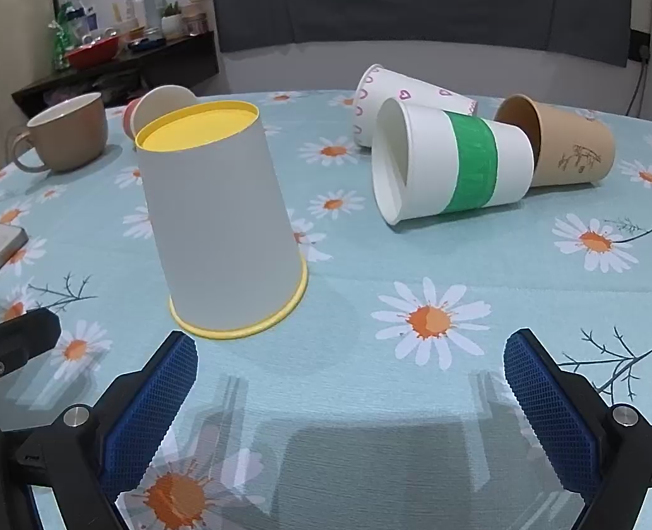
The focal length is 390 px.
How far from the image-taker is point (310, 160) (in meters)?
0.320

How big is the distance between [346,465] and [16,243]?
29.9cm

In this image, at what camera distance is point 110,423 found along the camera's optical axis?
0.222ft

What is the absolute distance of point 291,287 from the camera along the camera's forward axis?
0.186 meters

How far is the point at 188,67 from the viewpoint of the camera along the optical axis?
0.899m

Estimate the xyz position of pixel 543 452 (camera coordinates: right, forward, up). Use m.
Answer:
(0.079, 0.116, -0.072)

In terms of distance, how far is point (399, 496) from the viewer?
114 mm

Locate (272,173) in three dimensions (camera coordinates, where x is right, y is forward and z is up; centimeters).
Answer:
(-2.3, 16.0, 3.8)

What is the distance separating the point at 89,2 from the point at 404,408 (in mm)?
1476

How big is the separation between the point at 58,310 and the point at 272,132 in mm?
273

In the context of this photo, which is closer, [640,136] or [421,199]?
[421,199]

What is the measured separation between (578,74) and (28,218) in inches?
45.44

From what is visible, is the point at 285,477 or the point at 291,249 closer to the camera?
the point at 285,477

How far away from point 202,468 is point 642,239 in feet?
0.933

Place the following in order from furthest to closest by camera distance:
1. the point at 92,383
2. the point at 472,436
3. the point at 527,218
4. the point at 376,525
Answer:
the point at 527,218 → the point at 92,383 → the point at 472,436 → the point at 376,525

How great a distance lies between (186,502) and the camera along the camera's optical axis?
11.5cm

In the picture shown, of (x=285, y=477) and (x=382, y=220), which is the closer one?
(x=285, y=477)

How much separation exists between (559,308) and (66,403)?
0.243m

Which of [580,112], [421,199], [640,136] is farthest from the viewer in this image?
[580,112]

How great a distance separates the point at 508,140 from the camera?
0.206 metres

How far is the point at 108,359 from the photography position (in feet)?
0.550

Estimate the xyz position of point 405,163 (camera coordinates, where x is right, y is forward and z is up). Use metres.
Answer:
(0.053, 0.251, 0.068)

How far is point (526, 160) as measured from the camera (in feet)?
0.686
